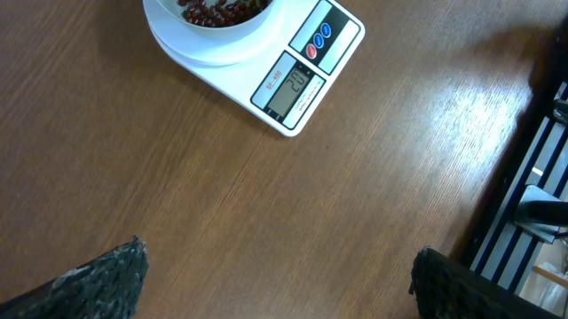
Query: Under 10 cm from my fingertips to the scale at [272, 67]?
Result: No
Query: Which direction and how far sideways to align the fingertips with the white bowl at [233, 32]? Tell me briefly.
Result: Looks like 4.4 cm to the left.
Query: Looking down the gripper's axis, how far ahead of the tips is the white bowl at [233, 32]? Tell me briefly.
Result: I'd say 20.2 cm.
